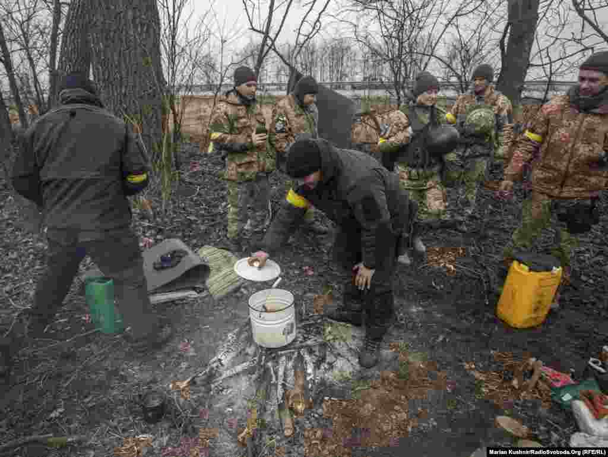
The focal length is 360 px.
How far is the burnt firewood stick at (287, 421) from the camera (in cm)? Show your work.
Opposite edges: (282, 401), (291, 436)
Real size ~ 26.5 cm
Size in pixels = sqrt((291 - 282)**2 + (436 - 401)**2) = 36 px
Distance from the camera = focal length * real size / size in pixels = 360 * 26.5 / 36 = 265.0 cm
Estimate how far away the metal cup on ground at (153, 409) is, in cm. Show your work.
Opposite edges: (150, 390), (150, 423)
Real size ~ 24.7 cm
Size in pixels = 423 - 390 = 33 px
Distance from the camera = focal length * real size / size in pixels = 360 * 24.7 / 33 = 269.5 cm
